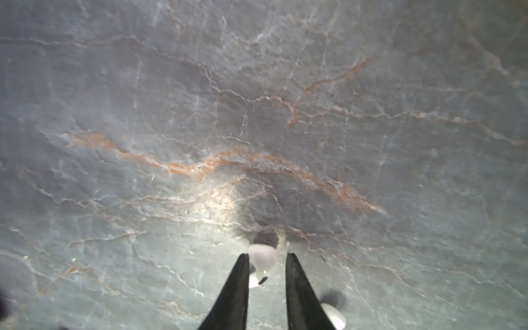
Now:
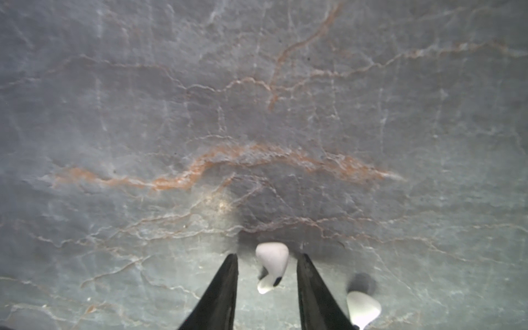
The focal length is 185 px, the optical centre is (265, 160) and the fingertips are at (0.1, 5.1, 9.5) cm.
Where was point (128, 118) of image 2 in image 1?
[160, 103]
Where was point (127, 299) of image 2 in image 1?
[112, 268]
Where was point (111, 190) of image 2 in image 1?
[125, 163]
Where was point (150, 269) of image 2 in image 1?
[143, 244]
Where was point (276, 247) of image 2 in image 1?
[267, 250]
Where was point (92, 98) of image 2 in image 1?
[131, 76]
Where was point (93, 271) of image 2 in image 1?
[86, 233]
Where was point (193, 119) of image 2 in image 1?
[220, 119]
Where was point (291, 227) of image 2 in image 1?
[283, 234]
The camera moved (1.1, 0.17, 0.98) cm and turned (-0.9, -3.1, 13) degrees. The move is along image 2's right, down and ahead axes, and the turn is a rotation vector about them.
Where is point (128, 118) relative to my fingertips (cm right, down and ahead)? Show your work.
In image 1: (160, 103)
Lens distortion: small
Corrected for the turn = (160, 103) rotated by (0.9, 3.1, -13) degrees = (162, 125)
Parallax in x = 162 − 128 = 34 px
Pixels from centre = 162 − 265 = -103 px
Depth = (focal length × move right − pixels from centre × move ahead) ÷ parallax = (185 × 1.1 − (-103) × 0.98) ÷ 34 = (203.5 − (-100.94)) ÷ 34 = 304.44 ÷ 34 = 9.0 cm
Right of the camera = (x − centre x) × depth ÷ focal length = (128 − 265) × 9.0 ÷ 185 = -6.7 cm
Down from the camera = (y − centre y) × depth ÷ focal length = (118 − 160) × 9.0 ÷ 185 = -2.0 cm
From the fingertips = (right, down, depth) − fingertips = (-6.7, -2.0, 9.0) − (0.1, 5.1, 9.5) = (-6.8, -7.1, -0.5) cm
Between the fingers? no
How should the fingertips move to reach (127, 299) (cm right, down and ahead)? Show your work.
In image 1: (112, 268)
Lens distortion: small
Corrected for the turn = (112, 268) rotated by (0.9, 3.1, -13) degrees = (156, 289)
Parallax in x = 156 − 127 = 29 px
Pixels from centre = 156 − 265 = -109 px
Depth = (focal length × move right − pixels from centre × move ahead) ÷ parallax = (185 × 1.1 − (-109) × 0.98) ÷ 29 = (203.5 − (-106.82)) ÷ 29 = 310.32 ÷ 29 = 10.7 cm
Right of the camera ≈ -8.0 cm
Down from the camera ≈ 7.5 cm
From the fingertips = (right, down, depth) − fingertips = (-8.0, 7.5, 10.7) − (0.1, 5.1, 9.5) = (-8.1, 2.4, 1.2) cm
Between the fingers? no
